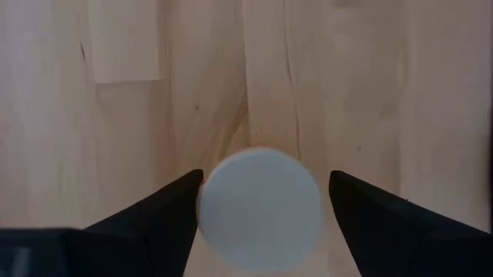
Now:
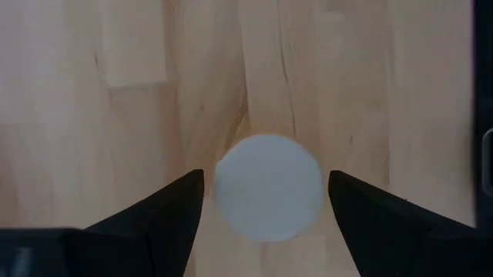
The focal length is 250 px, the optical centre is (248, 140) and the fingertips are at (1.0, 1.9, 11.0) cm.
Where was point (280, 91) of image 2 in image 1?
[284, 93]
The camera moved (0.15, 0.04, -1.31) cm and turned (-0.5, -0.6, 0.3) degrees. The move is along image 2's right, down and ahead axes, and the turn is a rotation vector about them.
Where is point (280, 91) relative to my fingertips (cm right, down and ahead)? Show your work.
In image 1: (284, 93)
Lens distortion: small
Without the rotation = (284, 93) rotated by (0.5, 0.6, -0.3) degrees = (286, 90)
Shift in x = 286 - 280 = 6 px, too small to triangulate
Depth by eye ≈ 16.7 cm
Right of the camera = (x - centre x) × depth / focal length = (280 - 248) × 16.7 / 250 = 2.1 cm
Down from the camera = (y - centre y) × depth / focal length = (91 - 140) × 16.7 / 250 = -3.3 cm
From the fingertips = (right, down, depth) - fingertips = (2.1, -3.3, 16.7) - (1.0, 1.9, 11.0) = (1.1, -5.2, 5.7) cm
Is that point where the fingertips would close? no
